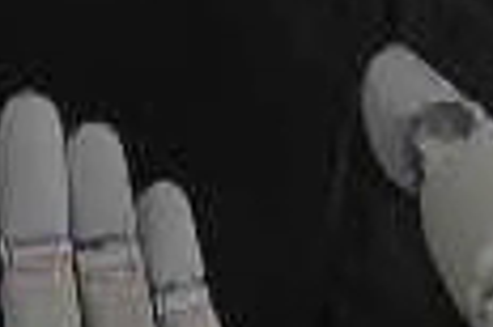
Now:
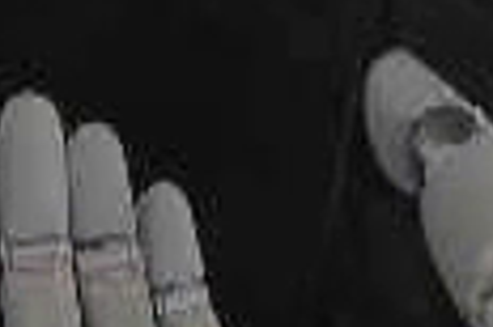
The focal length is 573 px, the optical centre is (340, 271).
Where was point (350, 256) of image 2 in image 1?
[353, 252]
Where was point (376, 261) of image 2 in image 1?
[378, 257]
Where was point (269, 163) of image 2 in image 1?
[272, 158]
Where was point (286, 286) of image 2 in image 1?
[289, 282]
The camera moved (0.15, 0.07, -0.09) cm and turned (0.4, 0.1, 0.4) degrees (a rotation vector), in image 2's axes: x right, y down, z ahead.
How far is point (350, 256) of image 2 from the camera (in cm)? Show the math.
Same point in image 1: (353, 252)
Lens distortion: small
Without the rotation = (353, 252) rotated by (-0.4, -0.1, -0.4) degrees = (352, 256)
Parallax in x = 352 - 350 = 2 px, too small to triangulate
Estimated depth ~ 71.1 cm
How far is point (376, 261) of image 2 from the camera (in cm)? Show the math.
Same point in image 1: (378, 257)
Lens distortion: small
Without the rotation = (378, 257) rotated by (-0.4, -0.1, -0.4) degrees = (377, 261)
Parallax in x = 377 - 376 = 1 px, too small to triangulate
Estimated depth ~ 72.8 cm
